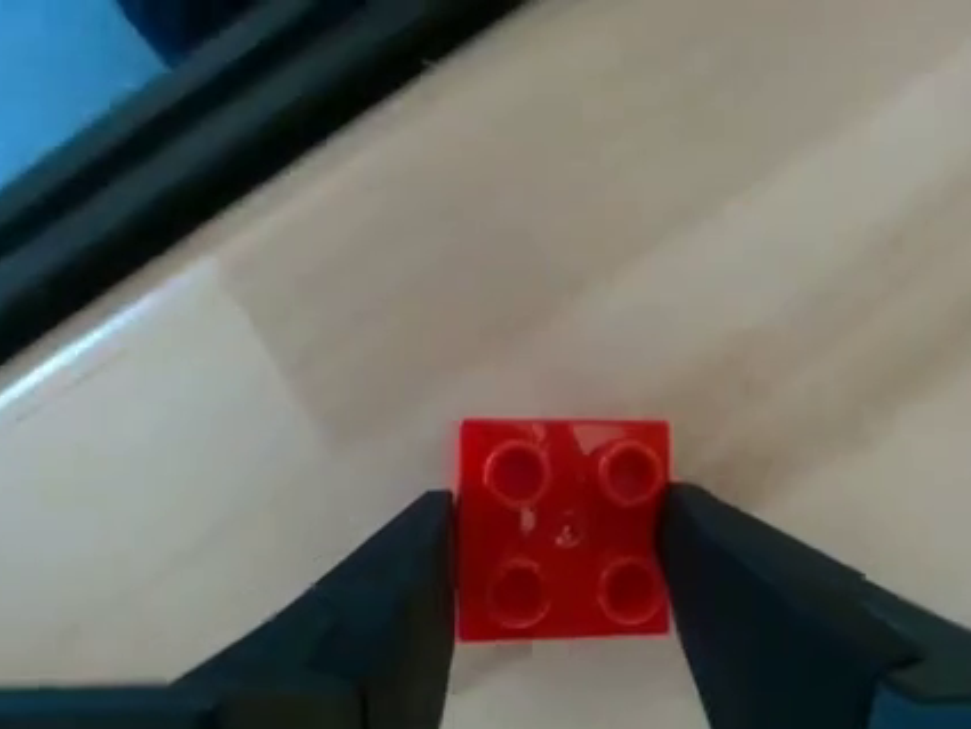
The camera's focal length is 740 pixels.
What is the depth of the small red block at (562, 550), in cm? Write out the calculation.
Real span ≈ 3.0 cm
Edges: (562, 421), (562, 638)
Span in pixels = 638 − 421 = 217 px
Distance from the camera = focal length × real span / span in pixels = 740 × 3.0 / 217 = 10.2 cm
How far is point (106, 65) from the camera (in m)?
0.129
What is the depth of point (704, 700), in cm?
9.7
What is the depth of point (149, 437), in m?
0.127
